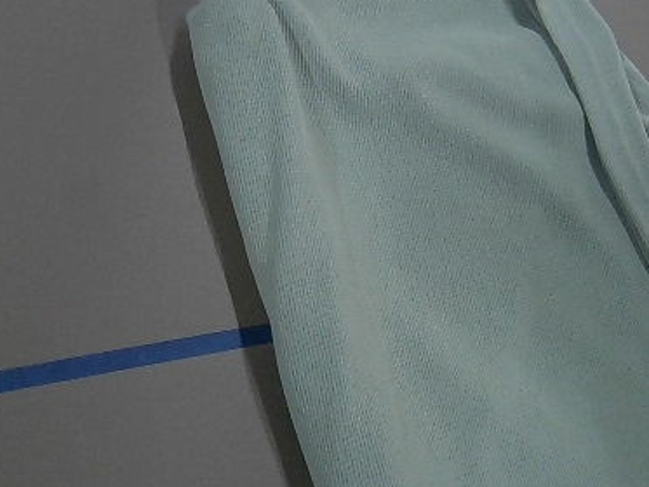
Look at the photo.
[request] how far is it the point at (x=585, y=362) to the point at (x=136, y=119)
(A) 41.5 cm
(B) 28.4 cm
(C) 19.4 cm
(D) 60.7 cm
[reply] (B) 28.4 cm
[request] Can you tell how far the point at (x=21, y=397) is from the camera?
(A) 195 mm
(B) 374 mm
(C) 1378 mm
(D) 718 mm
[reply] (B) 374 mm
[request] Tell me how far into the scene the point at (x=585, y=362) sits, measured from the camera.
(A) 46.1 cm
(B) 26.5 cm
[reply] (A) 46.1 cm
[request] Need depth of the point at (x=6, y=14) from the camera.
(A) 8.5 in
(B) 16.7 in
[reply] (B) 16.7 in
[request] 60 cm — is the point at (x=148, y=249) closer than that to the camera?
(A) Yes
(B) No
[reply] (A) Yes
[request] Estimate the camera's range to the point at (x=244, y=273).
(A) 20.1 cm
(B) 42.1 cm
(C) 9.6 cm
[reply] (B) 42.1 cm
